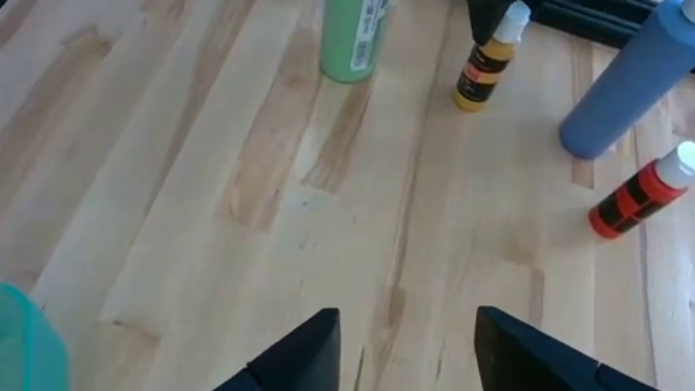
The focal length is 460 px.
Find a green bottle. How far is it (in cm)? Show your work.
Location: (346, 23)
Endpoints: (323, 37), (380, 42)
Span in pixels = sqrt((380 - 323)^2 + (42 - 37)^2) = 57 px
Physical span ≈ 4.8 cm
Distance = focal length * physical span / span in pixels = 460 * 4.8 / 57 = 38.7 cm
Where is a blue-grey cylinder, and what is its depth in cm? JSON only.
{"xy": [671, 43], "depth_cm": 32.0}
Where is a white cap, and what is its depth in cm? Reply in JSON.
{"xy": [684, 165], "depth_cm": 31.8}
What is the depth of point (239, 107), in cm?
38.8
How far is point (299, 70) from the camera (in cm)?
41.7
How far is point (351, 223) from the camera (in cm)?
36.2
